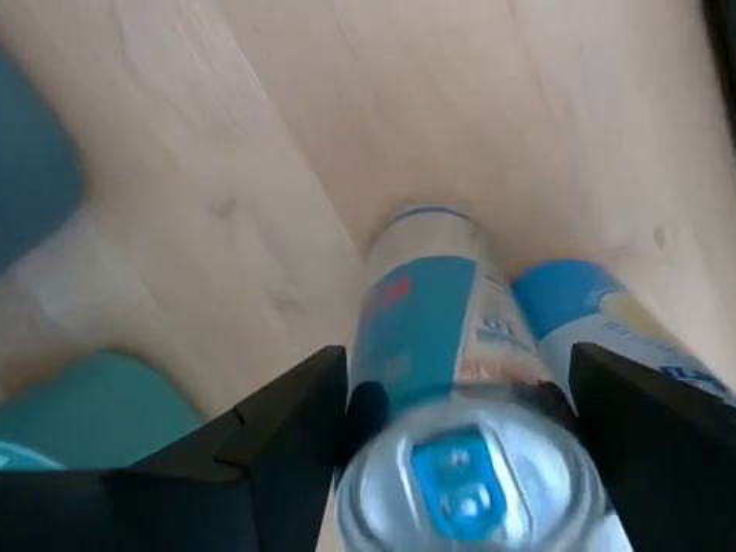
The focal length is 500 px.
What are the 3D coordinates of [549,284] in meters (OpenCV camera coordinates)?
(0.071, 0.003, 0.187)

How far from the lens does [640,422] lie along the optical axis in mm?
74

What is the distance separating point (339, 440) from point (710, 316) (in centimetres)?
20.0

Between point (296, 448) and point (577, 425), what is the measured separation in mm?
54

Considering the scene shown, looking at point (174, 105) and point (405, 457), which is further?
point (174, 105)

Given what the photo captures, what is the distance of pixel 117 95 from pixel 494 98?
0.472 feet

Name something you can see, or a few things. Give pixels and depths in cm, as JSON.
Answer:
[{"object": "blue-marked can", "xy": [445, 382], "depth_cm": 8.8}]

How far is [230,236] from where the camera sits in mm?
215

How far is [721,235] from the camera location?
0.199 metres

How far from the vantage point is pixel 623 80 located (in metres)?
0.180

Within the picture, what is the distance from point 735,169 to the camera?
18.8 cm

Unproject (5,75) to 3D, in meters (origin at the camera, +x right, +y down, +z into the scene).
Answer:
(-0.127, -0.070, 0.185)

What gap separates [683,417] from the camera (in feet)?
0.220

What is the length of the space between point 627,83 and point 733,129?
0.157 feet

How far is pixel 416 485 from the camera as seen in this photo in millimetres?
84

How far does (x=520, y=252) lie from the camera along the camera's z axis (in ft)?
0.683

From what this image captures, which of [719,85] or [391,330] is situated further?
[719,85]
